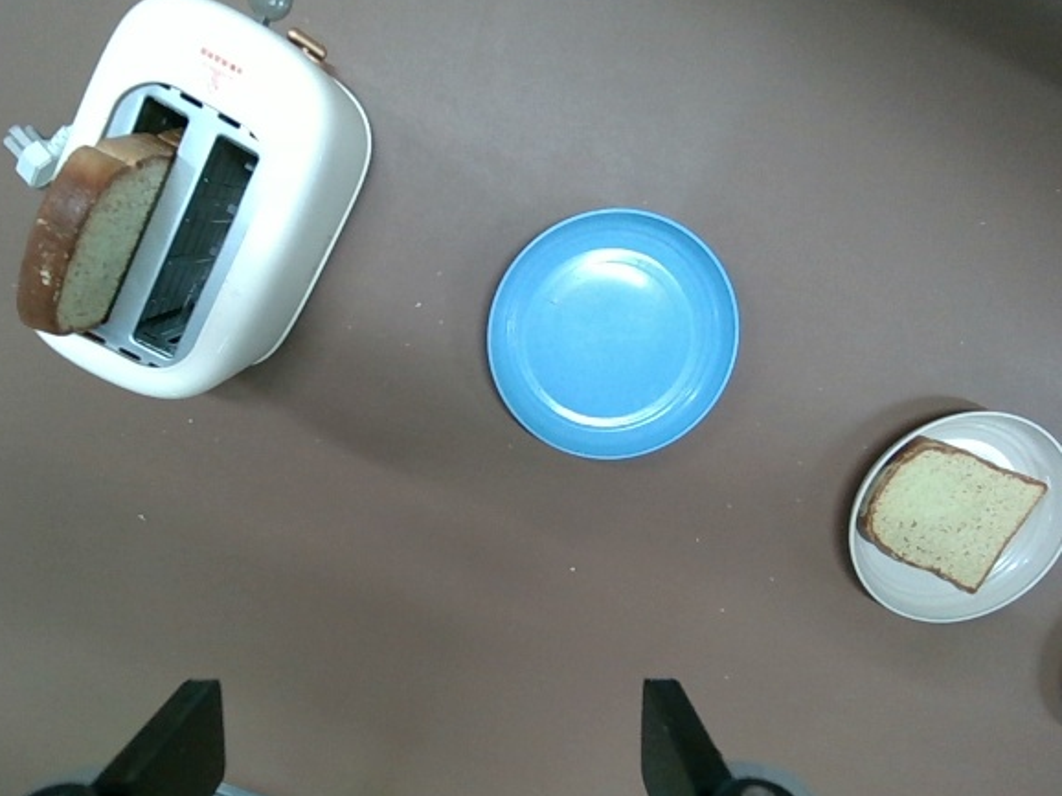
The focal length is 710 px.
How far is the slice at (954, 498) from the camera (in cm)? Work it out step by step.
Real size ≈ 10.8 cm
Endpoints: (922, 569), (973, 457)
Size in pixels = √((973 - 922)² + (569 - 457)²) = 123 px
Distance from the camera = focal length · real size / size in pixels = 710 · 10.8 / 123 = 62.3 cm
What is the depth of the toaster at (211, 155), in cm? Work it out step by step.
Real size ≈ 21.9 cm
Endpoints: (103, 378), (273, 30)
Size in pixels = √((273 - 103)² + (378 - 30)²) = 387 px
Distance from the camera = focal length · real size / size in pixels = 710 · 21.9 / 387 = 40.2 cm
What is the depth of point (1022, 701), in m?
0.697
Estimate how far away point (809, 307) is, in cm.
58.3
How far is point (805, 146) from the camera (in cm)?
54.8
